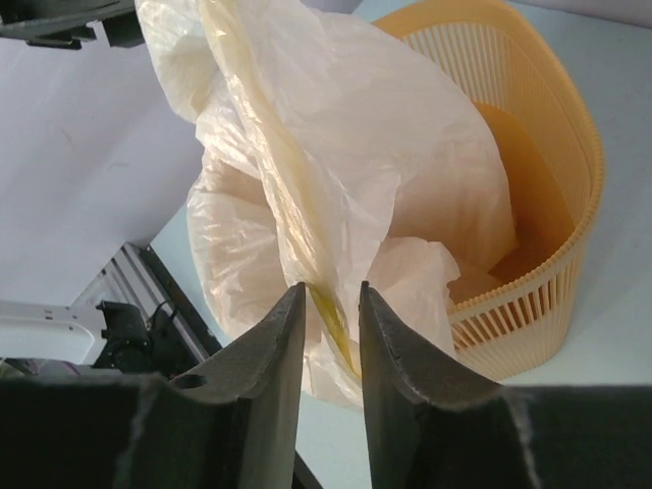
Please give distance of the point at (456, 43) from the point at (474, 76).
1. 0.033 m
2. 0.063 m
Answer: 1.
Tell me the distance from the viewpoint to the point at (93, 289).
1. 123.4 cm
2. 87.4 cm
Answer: 2.
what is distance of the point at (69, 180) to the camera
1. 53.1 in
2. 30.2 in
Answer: 2.
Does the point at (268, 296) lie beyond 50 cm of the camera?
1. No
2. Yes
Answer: 1.
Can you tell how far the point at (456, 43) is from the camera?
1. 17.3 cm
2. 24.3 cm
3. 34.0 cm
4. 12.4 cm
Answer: 3.
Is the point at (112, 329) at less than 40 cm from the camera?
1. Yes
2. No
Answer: 2.
